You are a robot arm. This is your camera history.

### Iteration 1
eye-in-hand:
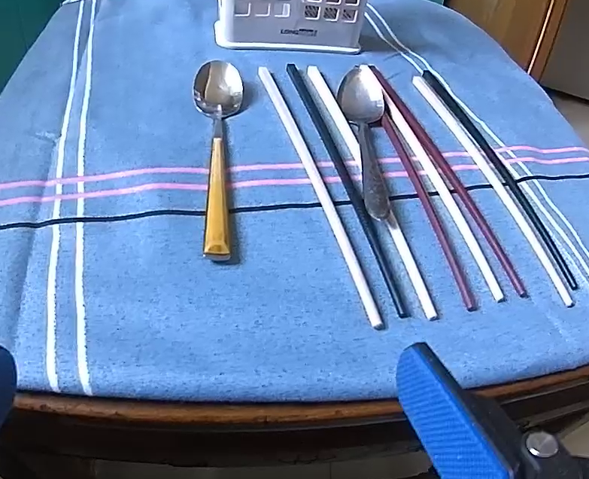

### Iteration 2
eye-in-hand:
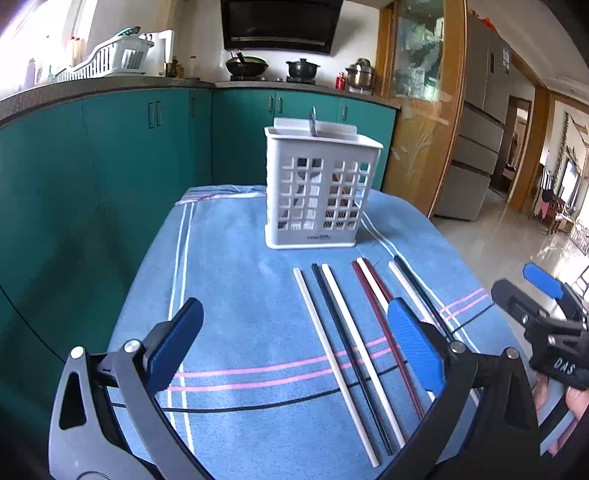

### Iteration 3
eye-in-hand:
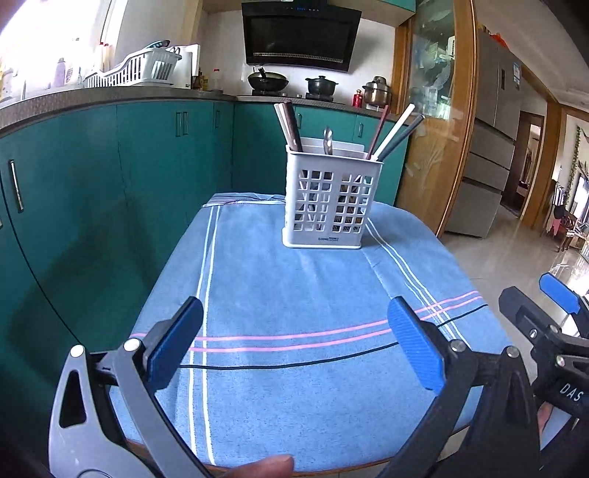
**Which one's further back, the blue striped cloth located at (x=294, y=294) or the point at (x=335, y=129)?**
point at (x=335, y=129)

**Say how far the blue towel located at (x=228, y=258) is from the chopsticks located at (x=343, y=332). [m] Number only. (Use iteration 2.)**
0.17

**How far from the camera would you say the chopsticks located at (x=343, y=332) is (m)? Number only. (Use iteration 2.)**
0.22

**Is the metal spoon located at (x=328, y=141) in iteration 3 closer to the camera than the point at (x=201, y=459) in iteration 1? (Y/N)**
N

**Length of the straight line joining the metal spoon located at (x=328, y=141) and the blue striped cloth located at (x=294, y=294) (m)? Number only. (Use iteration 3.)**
0.23

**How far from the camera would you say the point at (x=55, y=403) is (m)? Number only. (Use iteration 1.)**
0.16

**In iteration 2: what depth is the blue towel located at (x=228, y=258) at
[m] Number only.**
0.29

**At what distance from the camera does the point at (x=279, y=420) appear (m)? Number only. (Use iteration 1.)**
0.18

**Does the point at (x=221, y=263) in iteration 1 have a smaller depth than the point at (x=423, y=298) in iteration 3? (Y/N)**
Y

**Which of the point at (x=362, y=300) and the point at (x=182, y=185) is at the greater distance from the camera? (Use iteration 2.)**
point at (x=182, y=185)

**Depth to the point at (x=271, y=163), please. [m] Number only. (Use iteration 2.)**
0.25

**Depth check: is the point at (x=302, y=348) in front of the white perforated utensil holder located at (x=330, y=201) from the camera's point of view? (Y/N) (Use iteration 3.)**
Y

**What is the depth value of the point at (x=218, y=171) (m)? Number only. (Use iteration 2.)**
1.52

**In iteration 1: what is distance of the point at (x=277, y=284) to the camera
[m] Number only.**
0.22

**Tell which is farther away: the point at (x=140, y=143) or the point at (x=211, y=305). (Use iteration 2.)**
point at (x=140, y=143)

